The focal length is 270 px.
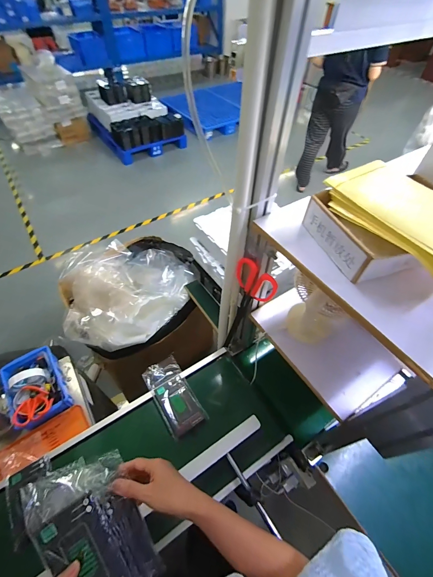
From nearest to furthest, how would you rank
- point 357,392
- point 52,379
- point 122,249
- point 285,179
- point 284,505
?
point 357,392 < point 52,379 < point 284,505 < point 122,249 < point 285,179

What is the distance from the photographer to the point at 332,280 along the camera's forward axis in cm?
45.1

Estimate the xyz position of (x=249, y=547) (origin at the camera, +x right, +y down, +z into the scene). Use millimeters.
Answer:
(45, 361, 382)

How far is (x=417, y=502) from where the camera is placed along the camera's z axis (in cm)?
62.8

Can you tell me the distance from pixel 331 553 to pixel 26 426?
0.74m

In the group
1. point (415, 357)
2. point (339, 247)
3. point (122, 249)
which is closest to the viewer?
point (415, 357)

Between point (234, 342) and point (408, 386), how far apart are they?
537 millimetres

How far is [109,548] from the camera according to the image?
1.233 feet

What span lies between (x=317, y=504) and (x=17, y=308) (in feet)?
6.84

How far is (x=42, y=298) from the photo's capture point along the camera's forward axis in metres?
2.00

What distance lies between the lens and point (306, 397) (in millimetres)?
791

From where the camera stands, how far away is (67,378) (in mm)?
818

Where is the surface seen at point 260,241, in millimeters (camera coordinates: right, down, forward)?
(86, -91, 535)

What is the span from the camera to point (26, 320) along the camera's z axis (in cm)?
195.1

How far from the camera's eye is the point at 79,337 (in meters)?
1.03

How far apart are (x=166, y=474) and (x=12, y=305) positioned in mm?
1983

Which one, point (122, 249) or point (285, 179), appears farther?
point (285, 179)

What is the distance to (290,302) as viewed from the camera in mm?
689

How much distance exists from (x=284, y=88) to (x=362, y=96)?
213.3cm

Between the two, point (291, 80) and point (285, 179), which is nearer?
point (291, 80)

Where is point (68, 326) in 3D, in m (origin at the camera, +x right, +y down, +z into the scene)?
(-0.543, 0.138, 1.010)

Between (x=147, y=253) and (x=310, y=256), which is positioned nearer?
(x=310, y=256)

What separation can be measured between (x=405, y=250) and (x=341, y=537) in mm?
394
